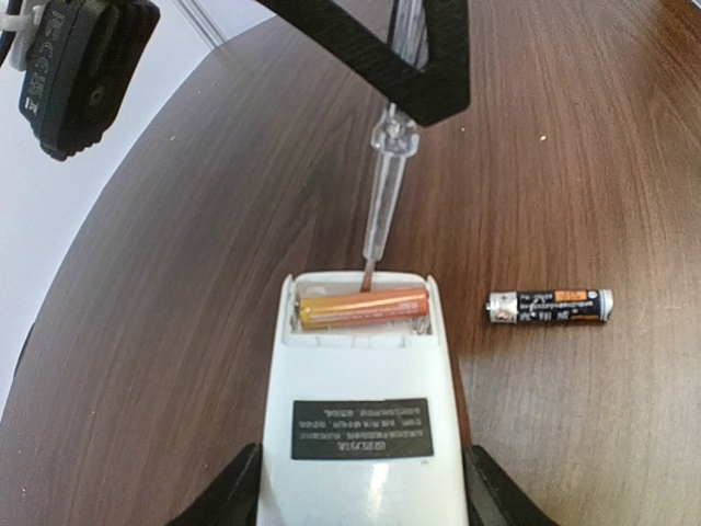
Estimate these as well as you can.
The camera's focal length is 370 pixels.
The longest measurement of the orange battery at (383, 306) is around 0.042 metres.
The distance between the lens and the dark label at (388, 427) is 0.089 metres.
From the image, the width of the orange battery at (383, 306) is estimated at 0.010 metres.
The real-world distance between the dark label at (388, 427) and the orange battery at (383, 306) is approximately 0.042 metres.
